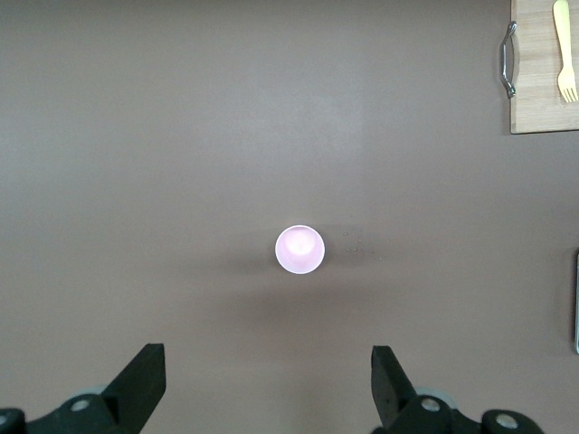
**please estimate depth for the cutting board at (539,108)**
57.3 centimetres or so.

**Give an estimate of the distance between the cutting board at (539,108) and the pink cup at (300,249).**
Looks like 45.8 centimetres.

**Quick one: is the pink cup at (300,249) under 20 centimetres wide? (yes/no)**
yes

